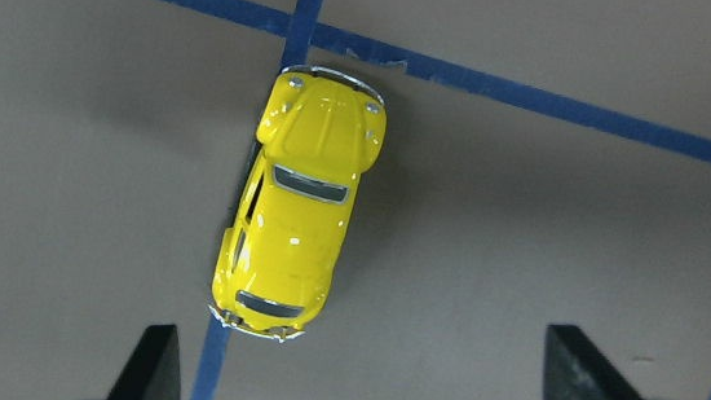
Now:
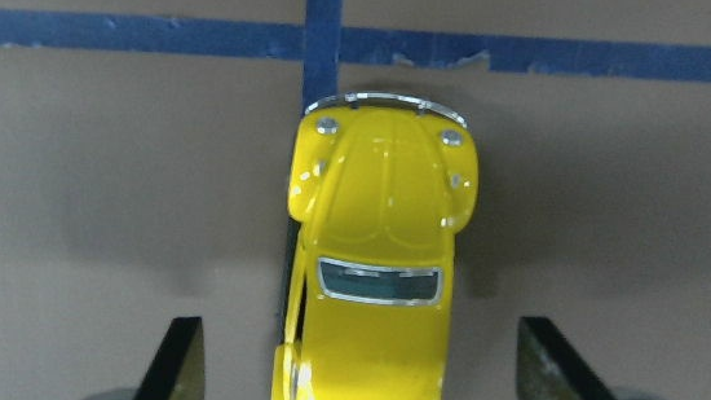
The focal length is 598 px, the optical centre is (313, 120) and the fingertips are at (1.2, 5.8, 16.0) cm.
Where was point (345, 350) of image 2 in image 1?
[280, 221]
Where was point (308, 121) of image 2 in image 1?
[284, 76]
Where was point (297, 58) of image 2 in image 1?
[283, 35]
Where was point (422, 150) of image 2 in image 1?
[352, 112]
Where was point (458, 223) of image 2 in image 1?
[365, 164]
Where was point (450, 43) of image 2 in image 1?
[384, 50]
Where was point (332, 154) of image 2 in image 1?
[295, 101]
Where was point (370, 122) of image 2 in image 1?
[323, 87]
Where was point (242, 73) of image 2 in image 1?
[244, 35]
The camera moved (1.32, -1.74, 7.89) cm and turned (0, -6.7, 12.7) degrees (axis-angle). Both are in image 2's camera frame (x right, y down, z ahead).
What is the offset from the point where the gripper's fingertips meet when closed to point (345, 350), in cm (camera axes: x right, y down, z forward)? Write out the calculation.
Match in image 1: (280, 221)
Lens distortion: small
Without the rotation = (280, 221) rotated by (0, 6.7, -12.7) degrees = (373, 218)
Disparity in y = 218 − 350 = -132 px
Pixels from centre = 218 − 120 = 98 px
Depth = (focal length × move down − pixels from centre × move ahead) / disparity = (598 × (-1.74) − 98 × 7.89) / (-132) = (-1040.52 − 773.22) / (-132) = -1813.74 / (-132) = 13.7 cm
Right of the camera = (x − centre x) × depth / focal length = (345 − 313) × 13.7 / 598 = 0.7 cm
Down from the camera = (y − centre y) × depth / focal length = (350 − 120) × 13.7 / 598 = 5.3 cm
Offset = (right, down, depth) − fingertips = (0.7, 5.3, 13.7) − (1.2, 5.8, 16.0) = (-0.5, -0.5, -2.3) cm
Between the fingers? yes
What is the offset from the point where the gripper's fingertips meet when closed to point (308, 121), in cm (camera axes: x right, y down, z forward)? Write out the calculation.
Match in image 1: (284, 76)
Lens distortion: small
Without the rotation = (284, 76) rotated by (0, 6.7, -12.7) degrees = (344, 76)
Disparity in y = 76 − 121 = -45 px
Pixels from centre = 76 − 120 = -44 px
Depth = (focal length × move down − pixels from centre × move ahead) / disparity = (598 × (-1.74) − (-44) × 7.89) / (-45) = (-1040.52 − (-347.16)) / (-45) = -693.36 / (-45) = 15.4 cm
Right of the camera = (x − centre x) × depth / focal length = (308 − 313) × 15.4 / 598 = -0.1 cm
Down from the camera = (y − centre y) × depth / focal length = (121 − 120) × 15.4 / 598 = 0.0 cm
Offset = (right, down, depth) − fingertips = (-0.1, 0.0, 15.4) − (1.2, 5.8, 16.0) = (-1.3, -5.8, -0.6) cm
Between the fingers? no
